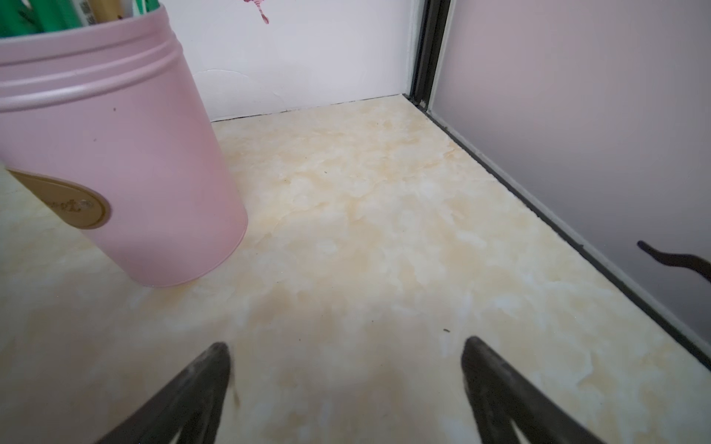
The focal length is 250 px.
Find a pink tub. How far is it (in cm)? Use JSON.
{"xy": [109, 145], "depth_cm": 12.4}
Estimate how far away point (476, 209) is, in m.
0.248
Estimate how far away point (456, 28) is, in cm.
39.0
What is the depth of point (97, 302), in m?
0.189
